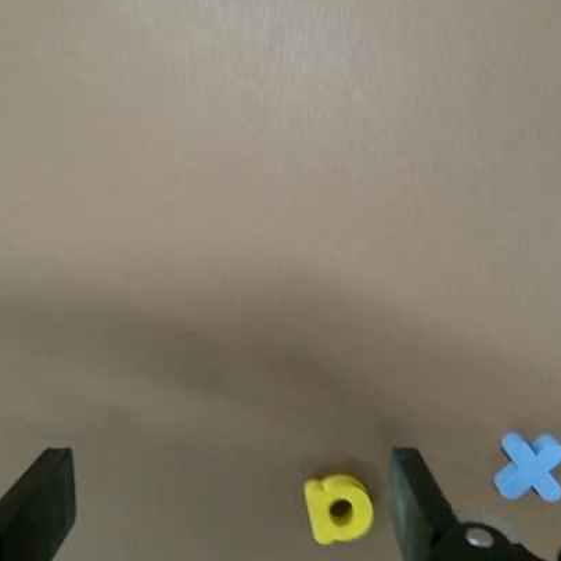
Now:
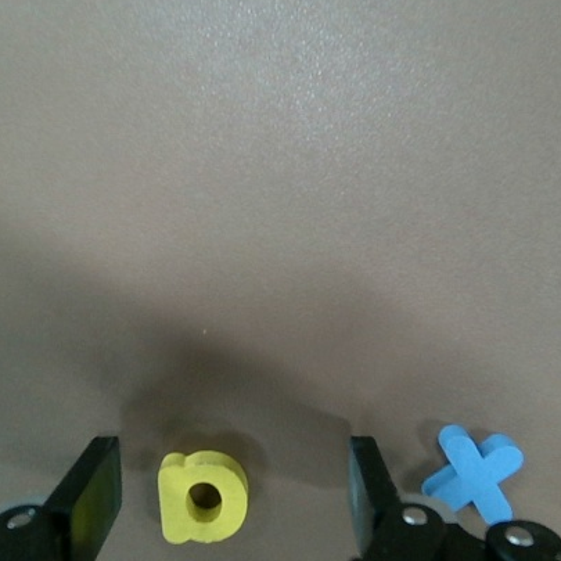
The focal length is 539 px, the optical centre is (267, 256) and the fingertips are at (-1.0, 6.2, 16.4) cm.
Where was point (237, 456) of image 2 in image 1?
[358, 475]
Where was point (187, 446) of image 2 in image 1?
[322, 472]
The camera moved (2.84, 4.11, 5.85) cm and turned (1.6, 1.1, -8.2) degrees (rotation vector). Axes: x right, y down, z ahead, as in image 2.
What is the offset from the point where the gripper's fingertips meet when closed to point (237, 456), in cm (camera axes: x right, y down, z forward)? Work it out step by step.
Match in image 1: (358, 475)
Lens distortion: small
With the camera's turn undone = (358, 475) rotated by (-1.6, -1.1, 8.2) degrees = (315, 502)
Shift in x = 315 - 237 = 78 px
Pixels from centre = 315 - 267 = 48 px
Depth = (focal length · move right - pixels from centre · move ahead) / shift = (539 · 2.84 - 48 · 5.85) / 78 = (1530.76 - 280.8) / 78 = 1249.96 / 78 = 16.0 cm
Right of the camera = (x - centre x) · depth / focal length = (237 - 267) · 16.0 / 539 = -0.9 cm
Down from the camera = (y - centre y) · depth / focal length = (456 - 256) · 16.0 / 539 = 5.9 cm
Offset = (right, down, depth) - fingertips = (-0.9, 5.9, 16.0) - (-1.0, 6.2, 16.4) = (0.1, -0.3, -0.4) cm
Between the fingers? yes
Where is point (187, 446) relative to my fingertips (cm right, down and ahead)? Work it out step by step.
Match in image 1: (322, 472)
Lens distortion: small
With the camera's turn undone = (322, 472) rotated by (-1.6, -1.1, 8.2) degrees = (279, 494)
Shift in x = 279 - 187 = 92 px
Pixels from centre = 279 - 267 = 12 px
Depth = (focal length · move right - pixels from centre · move ahead) / shift = (539 · 2.84 - 12 · 5.85) / 92 = (1530.76 - 70.2) / 92 = 1460.56 / 92 = 15.9 cm
Right of the camera = (x - centre x) · depth / focal length = (187 - 267) · 15.9 / 539 = -2.4 cm
Down from the camera = (y - centre y) · depth / focal length = (446 - 256) · 15.9 / 539 = 5.6 cm
Offset = (right, down, depth) - fingertips = (-2.4, 5.6, 15.9) - (-1.0, 6.2, 16.4) = (-1.4, -0.6, -0.5) cm
Between the fingers? yes
